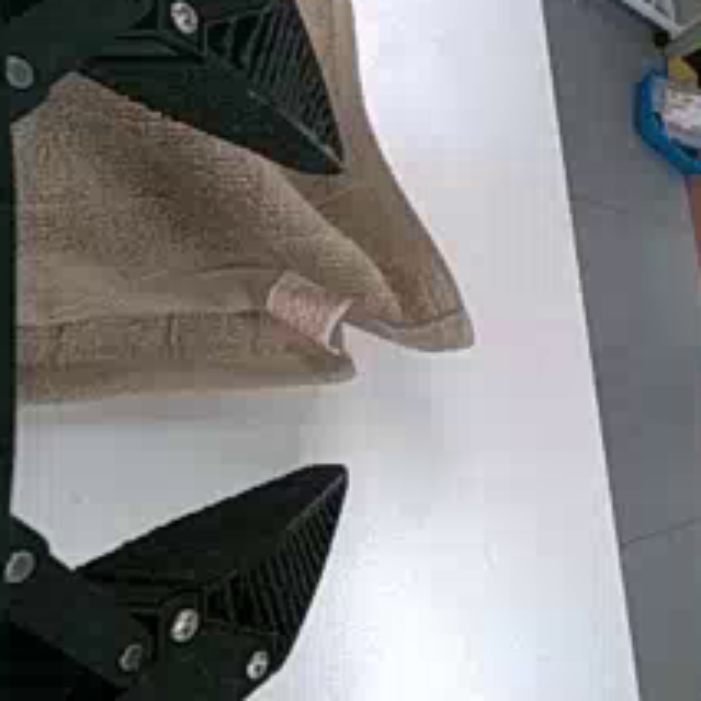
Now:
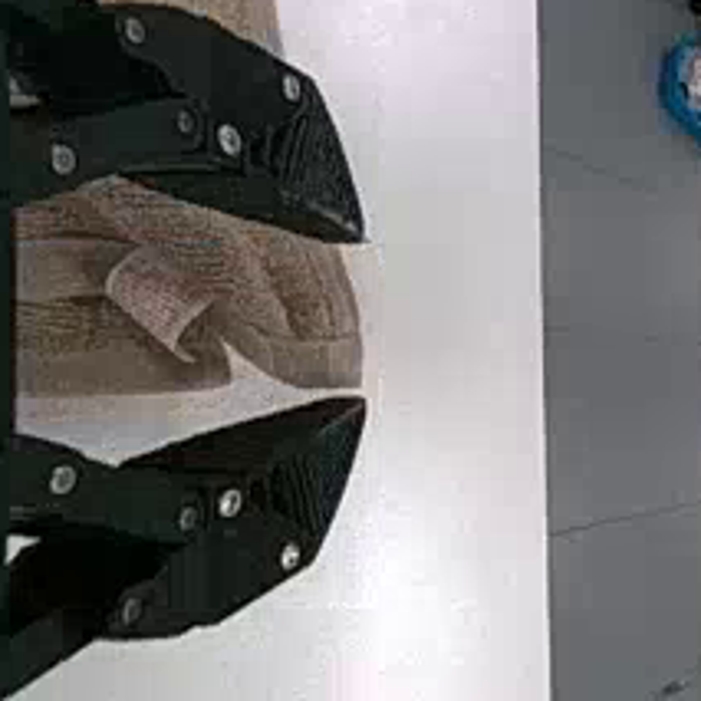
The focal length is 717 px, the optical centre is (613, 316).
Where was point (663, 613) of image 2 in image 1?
[697, 626]
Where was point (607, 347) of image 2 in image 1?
[614, 371]
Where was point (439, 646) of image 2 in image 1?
[544, 584]
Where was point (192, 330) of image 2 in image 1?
[335, 327]
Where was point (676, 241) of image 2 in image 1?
[668, 264]
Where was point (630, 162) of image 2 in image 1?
[616, 193]
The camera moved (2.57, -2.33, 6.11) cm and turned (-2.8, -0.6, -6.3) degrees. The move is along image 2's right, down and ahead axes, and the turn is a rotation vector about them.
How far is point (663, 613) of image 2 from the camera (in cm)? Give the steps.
In image 1: (697, 626)
Lens distortion: small
Without the rotation = (697, 626) rotated by (2.8, 0.6, 6.3) degrees = (671, 593)
Disparity in y = 593 - 613 = -20 px
Pixels from centre = 593 - 316 = 277 px
Depth = (focal length * move down - pixels from centre * move ahead) / disparity = (717 * (-2.33) - 277 * 6.11) / (-20) = (-1670.61 - 1692.47) / (-20) = -3363.08 / (-20) = 168.2 cm
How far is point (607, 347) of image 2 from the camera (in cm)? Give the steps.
In image 1: (614, 371)
Lens distortion: small
Without the rotation = (614, 371) rotated by (2.8, 0.6, 6.3) degrees = (617, 336)
Disparity in y = 336 - 347 = -11 px
Pixels from centre = 336 - 316 = 20 px
Depth = (focal length * move down - pixels from centre * move ahead) / disparity = (717 * (-2.33) - 20 * 6.11) / (-11) = (-1670.61 - 122.2) / (-11) = -1792.81 / (-11) = 163.0 cm
